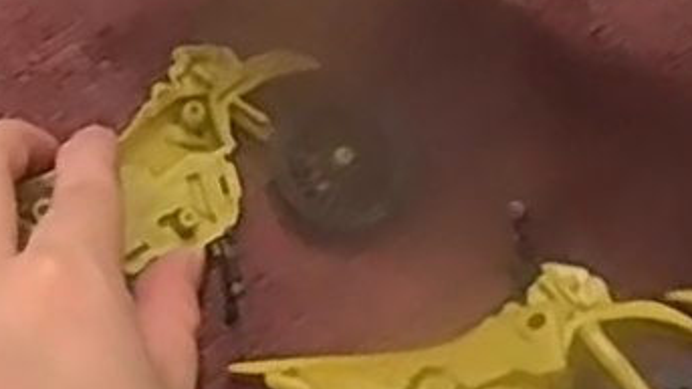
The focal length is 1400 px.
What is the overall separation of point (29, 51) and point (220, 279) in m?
0.08

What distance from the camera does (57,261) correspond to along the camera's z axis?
287 mm

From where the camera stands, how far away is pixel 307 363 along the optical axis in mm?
340

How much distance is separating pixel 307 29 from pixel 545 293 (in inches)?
3.88

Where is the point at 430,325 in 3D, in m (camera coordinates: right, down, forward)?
(0.022, 0.034, 0.367)

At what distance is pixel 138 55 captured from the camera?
14.90 inches

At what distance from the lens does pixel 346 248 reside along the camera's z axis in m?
0.37

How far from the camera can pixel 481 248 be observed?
374mm

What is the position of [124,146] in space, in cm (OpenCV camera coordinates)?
(-5.8, -1.3, 36.3)

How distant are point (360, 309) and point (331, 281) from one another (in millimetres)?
10

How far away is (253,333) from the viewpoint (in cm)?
35.7

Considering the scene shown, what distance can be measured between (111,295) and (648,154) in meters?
0.17

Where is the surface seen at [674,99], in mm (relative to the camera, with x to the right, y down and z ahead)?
(89, -26, 394)

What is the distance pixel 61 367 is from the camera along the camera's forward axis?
27.7 cm

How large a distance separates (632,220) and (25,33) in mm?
171

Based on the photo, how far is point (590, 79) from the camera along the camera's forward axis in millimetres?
391

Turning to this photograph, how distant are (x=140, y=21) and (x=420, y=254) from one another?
9.9 centimetres

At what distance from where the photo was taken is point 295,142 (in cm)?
37.3
